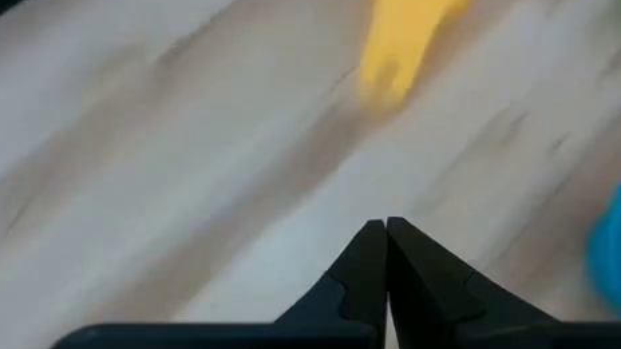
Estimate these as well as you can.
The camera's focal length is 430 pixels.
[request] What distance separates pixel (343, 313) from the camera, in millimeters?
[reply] 61 mm
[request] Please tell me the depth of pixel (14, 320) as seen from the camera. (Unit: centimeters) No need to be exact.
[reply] 23 cm
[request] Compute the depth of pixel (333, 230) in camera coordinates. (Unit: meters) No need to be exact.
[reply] 0.24 m
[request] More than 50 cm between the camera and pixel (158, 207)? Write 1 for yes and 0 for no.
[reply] 0
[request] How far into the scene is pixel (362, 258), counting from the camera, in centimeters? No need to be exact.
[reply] 8 cm
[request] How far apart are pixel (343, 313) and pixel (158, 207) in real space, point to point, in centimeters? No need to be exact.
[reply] 21 cm
